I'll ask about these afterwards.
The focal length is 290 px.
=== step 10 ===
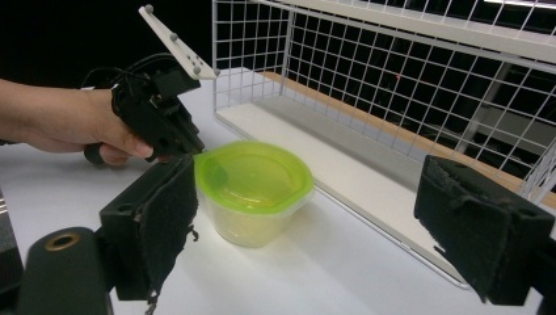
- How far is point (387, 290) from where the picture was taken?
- 243 millimetres
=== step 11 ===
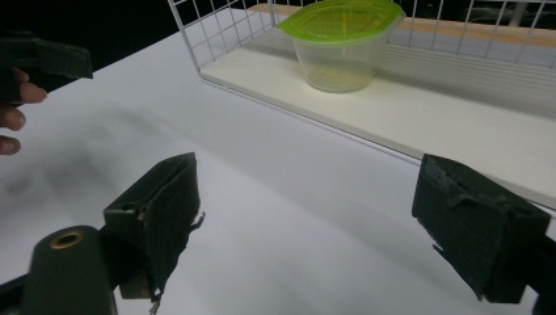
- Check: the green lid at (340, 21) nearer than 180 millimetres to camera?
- no
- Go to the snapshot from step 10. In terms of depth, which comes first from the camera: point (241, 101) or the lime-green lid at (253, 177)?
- the lime-green lid at (253, 177)
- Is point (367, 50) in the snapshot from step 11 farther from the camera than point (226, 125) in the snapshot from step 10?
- no
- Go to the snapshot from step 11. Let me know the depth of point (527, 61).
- 269 millimetres
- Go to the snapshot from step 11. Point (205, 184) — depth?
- 247 millimetres
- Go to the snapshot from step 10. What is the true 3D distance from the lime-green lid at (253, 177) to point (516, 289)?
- 235 millimetres
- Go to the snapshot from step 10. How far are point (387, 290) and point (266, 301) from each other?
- 105 millimetres
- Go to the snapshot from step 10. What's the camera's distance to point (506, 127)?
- 384 millimetres
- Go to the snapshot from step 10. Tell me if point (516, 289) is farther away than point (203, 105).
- no
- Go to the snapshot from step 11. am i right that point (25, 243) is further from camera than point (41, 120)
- no
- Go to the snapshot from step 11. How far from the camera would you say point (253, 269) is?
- 185 millimetres
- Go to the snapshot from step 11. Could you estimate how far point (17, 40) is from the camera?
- 213 millimetres
